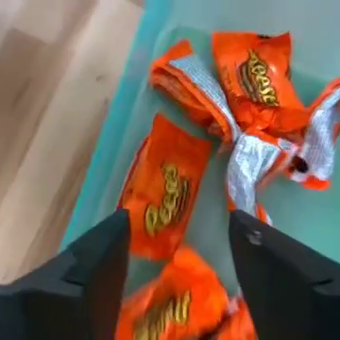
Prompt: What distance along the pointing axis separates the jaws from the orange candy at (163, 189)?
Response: 2.3in

